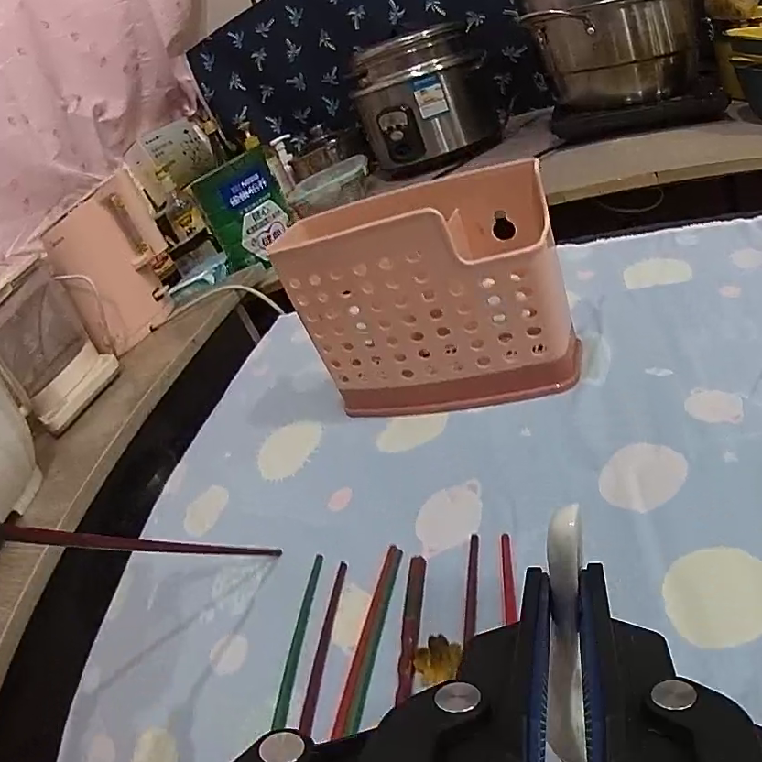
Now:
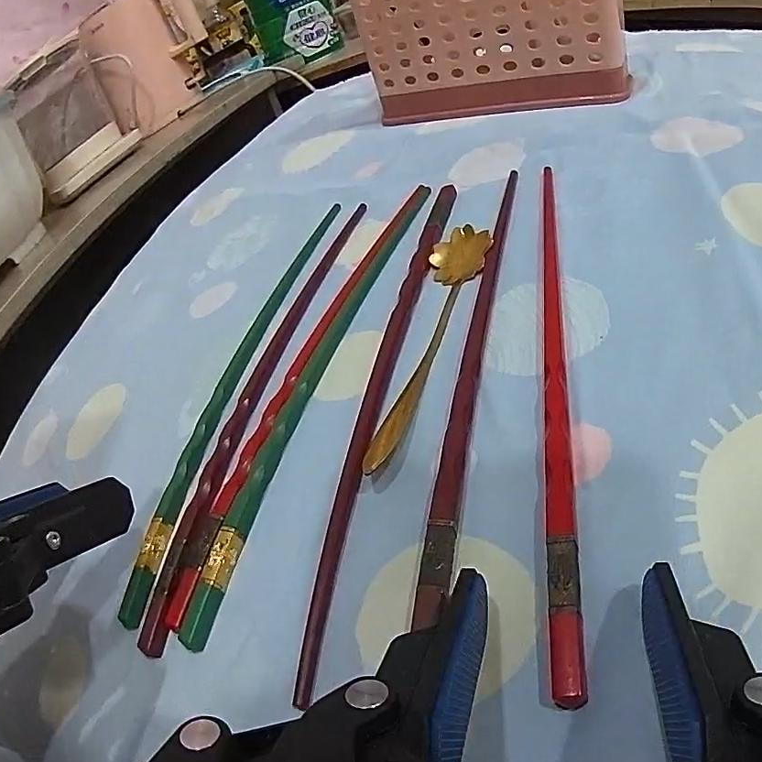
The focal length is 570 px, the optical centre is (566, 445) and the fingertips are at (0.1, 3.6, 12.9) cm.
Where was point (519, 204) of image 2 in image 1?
[483, 594]
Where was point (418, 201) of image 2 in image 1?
[392, 568]
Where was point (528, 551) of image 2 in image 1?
out of view
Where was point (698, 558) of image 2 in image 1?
out of view
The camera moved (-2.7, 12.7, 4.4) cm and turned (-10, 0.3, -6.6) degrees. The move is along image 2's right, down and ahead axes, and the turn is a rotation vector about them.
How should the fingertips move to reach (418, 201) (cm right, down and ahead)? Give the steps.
Match in image 1: (392, 568)
Lens distortion: too large to triangulate
Depth by eye ≈ 26.2 cm
Right of the camera ≈ -7.5 cm
Down from the camera ≈ -12.3 cm
Offset = (right, down, depth) - fingertips = (-7.5, -12.3, 26.2) - (0.1, 3.6, 12.9) = (-7.6, -15.9, 13.3) cm
Between the fingers? no
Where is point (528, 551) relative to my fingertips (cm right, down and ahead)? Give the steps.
Match in image 1: out of view, so can't triangulate
Depth by eye ≈ 13.9 cm
Right of the camera = (x - centre x) * depth / focal length = (528 - 566) * 13.9 / 570 = -0.9 cm
Down from the camera = (y - centre y) * depth / focal length = (551 - 445) * 13.9 / 570 = 2.6 cm
Offset = (right, down, depth) - fingertips = (-0.9, 2.6, 13.9) - (0.1, 3.6, 12.9) = (-1.0, -1.0, 1.0) cm
Between the fingers? maybe
